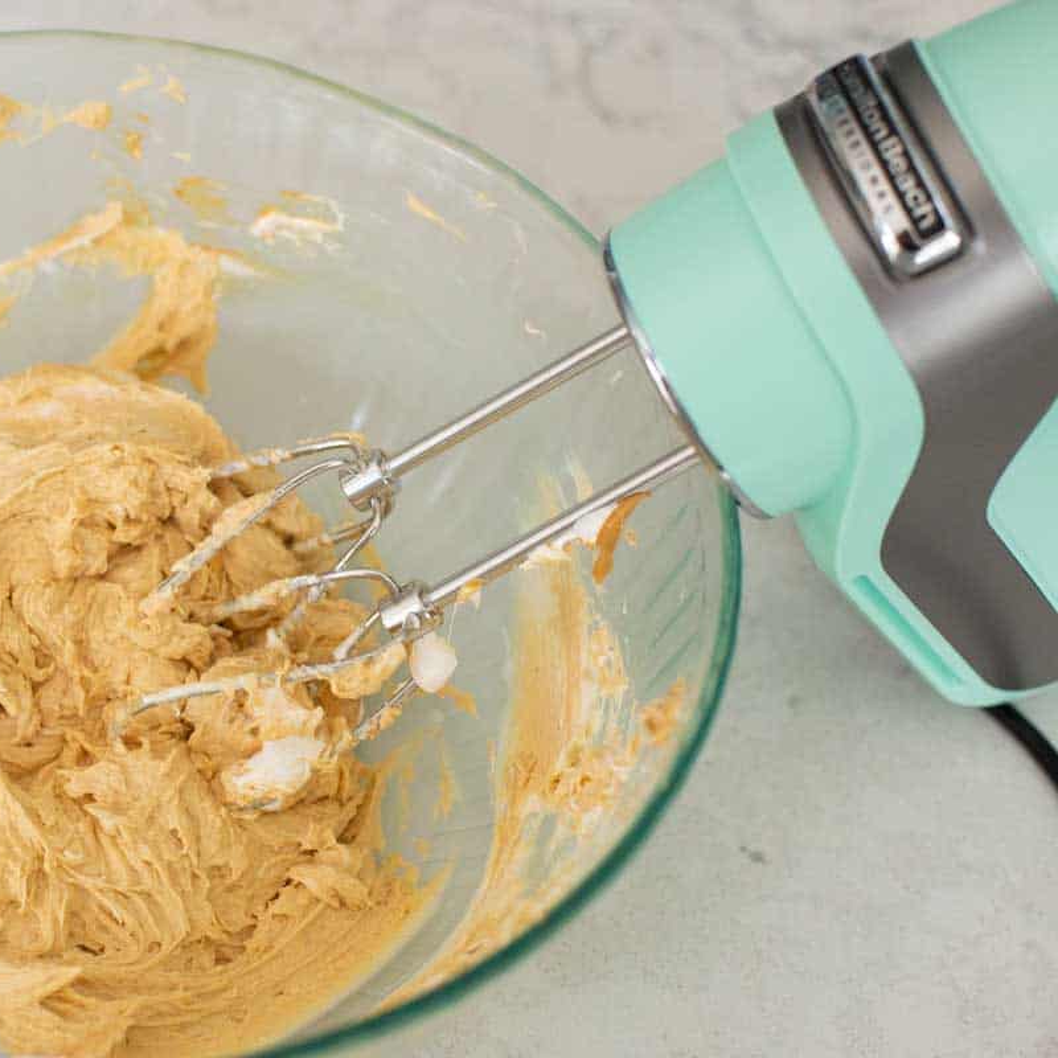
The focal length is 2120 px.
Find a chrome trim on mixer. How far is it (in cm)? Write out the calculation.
Position in the image: (668, 386)
Edges: (605, 246), (757, 516)
Apparent size = √((757 − 605)² + (516 − 246)²) = 310 px
Physical size ≈ 6.8 cm
Depth = focal length × physical size ÷ apparent size = 2120 × 6.8 ÷ 310 = 46.5 cm
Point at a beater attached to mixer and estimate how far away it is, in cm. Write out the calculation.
Position in the image: (376, 503)
Edges: (138, 702), (691, 446)
Apparent size = √((691 − 138)² + (702 − 446)²) = 609 px
Physical size ≈ 14.8 cm
Depth = focal length × physical size ÷ apparent size = 2120 × 14.8 ÷ 609 = 51.5 cm
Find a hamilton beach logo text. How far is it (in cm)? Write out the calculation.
Position in the image: (882, 168)
Edges: (831, 69), (930, 267)
Apparent size = √((930 − 831)² + (267 − 69)²) = 221 px
Physical size ≈ 4.6 cm
Depth = focal length × physical size ÷ apparent size = 2120 × 4.6 ÷ 221 = 44.1 cm
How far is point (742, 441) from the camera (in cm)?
46.3
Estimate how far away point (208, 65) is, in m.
0.594
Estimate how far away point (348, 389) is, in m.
0.630
